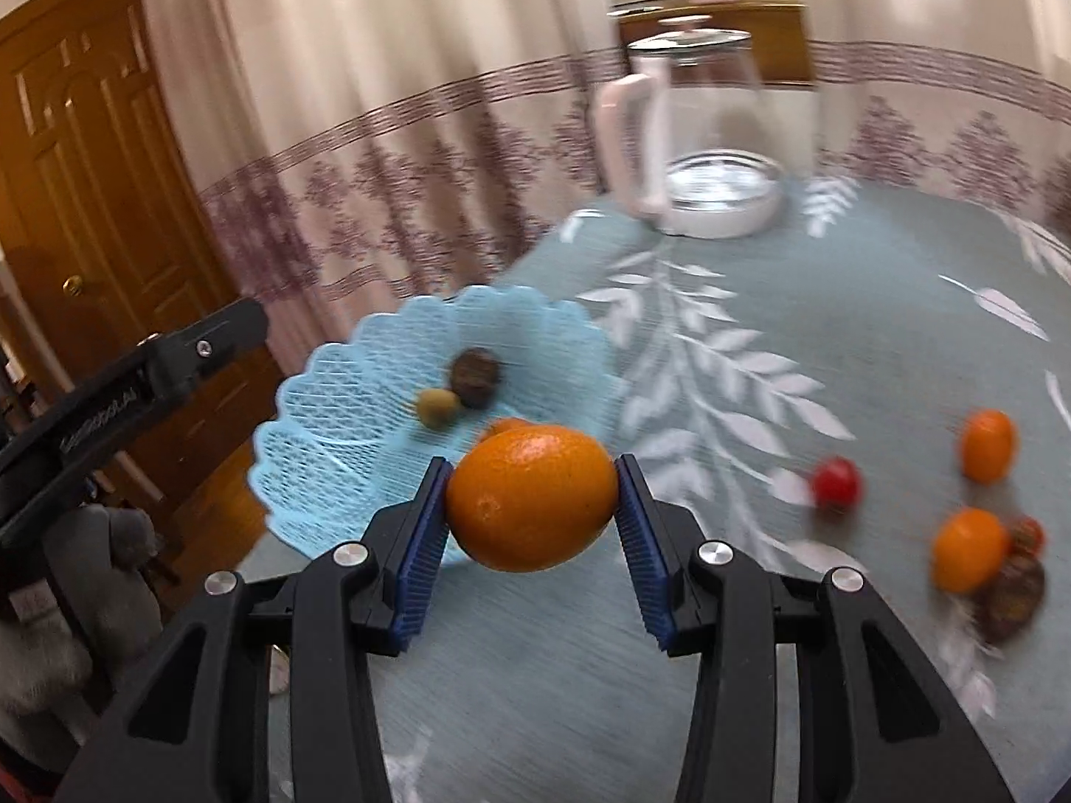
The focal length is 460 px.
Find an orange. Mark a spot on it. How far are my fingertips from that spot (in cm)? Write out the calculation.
Where the fingertips would meet: at (536, 476), depth: about 12.9 cm
Orange: at (530, 495), depth: about 9.9 cm
Forward = object depth - fingertip depth = 9.9 - 12.9 = -3.0 cm
Right of the fingertips: about -0.2 cm
Down from the fingertips: about -0.4 cm
Straight-line distance = sqrt(forward^2 + right^2 + down^2) = sqrt((-3.0)^2 + (-0.2)^2 + (-0.4)^2) = 3.0 cm
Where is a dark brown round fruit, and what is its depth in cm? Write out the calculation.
Position in the image: (477, 369)
Opposite edges: (464, 405), (483, 349)
Span in pixels = sqrt((483 - 464)^2 + (405 - 349)^2) = 59 px
True span: about 3.9 cm
Distance = focal length * true span / span in pixels = 460 * 3.9 / 59 = 30.4 cm
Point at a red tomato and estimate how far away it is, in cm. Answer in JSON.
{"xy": [838, 482], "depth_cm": 17.1}
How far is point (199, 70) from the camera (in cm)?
88.6
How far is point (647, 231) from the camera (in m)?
0.437
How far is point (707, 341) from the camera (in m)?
0.294
